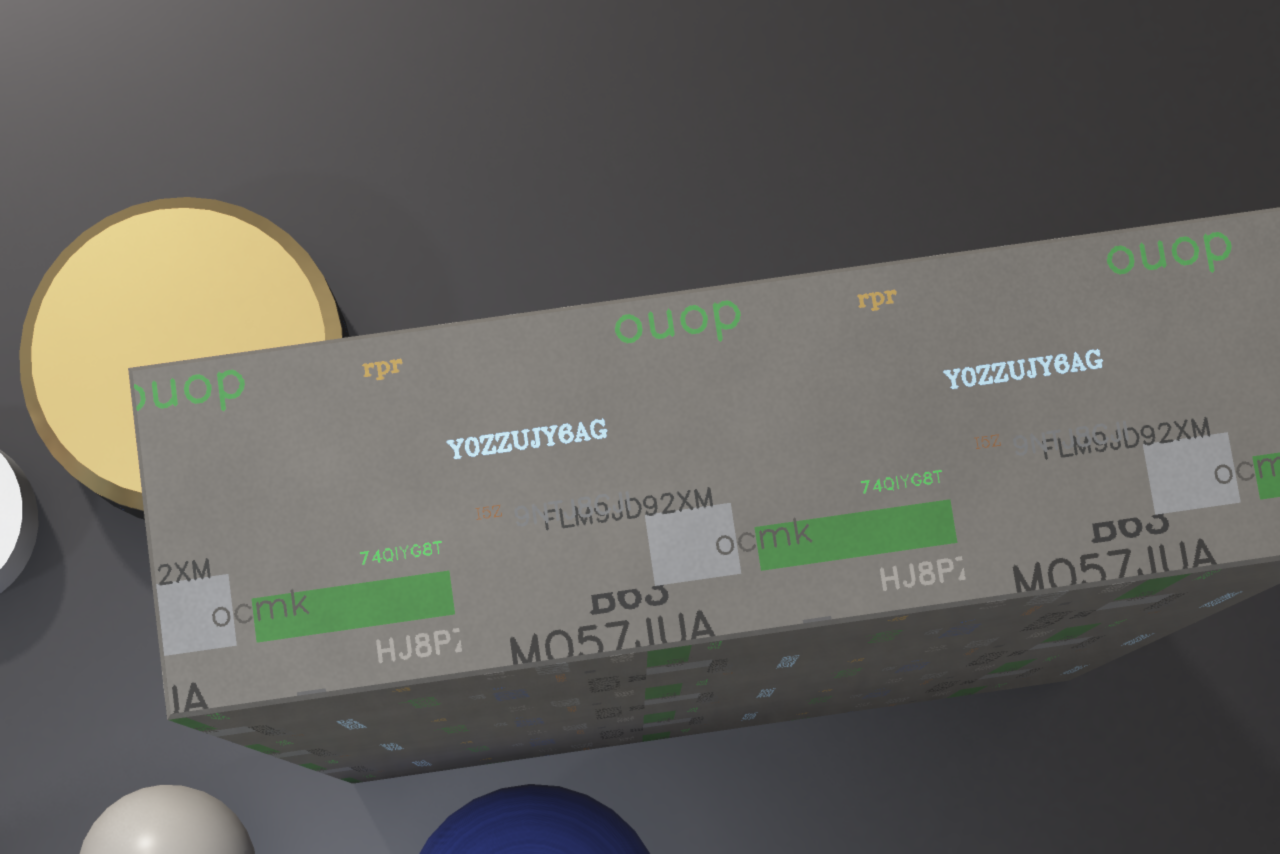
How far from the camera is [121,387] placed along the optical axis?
678 mm

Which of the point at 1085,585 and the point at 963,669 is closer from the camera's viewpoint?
the point at 1085,585

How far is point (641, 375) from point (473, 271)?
0.976ft

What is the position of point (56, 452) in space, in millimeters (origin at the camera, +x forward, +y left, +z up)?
(678, 152, -7)

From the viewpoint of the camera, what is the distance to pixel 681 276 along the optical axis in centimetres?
72.0

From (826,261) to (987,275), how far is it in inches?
11.43

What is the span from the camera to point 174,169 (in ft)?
2.38

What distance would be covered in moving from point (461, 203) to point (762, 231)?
8.4 cm

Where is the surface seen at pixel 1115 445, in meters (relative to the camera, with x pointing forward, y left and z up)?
(0.426, -0.078, -0.003)

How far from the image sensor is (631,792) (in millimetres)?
695

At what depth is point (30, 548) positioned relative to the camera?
70.3 centimetres

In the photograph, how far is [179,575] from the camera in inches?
16.62

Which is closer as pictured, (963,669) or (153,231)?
(963,669)

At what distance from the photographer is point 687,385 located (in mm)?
428

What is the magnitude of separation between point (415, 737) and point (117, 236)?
20.1 centimetres

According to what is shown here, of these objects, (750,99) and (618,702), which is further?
(750,99)

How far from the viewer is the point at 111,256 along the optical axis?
0.68m
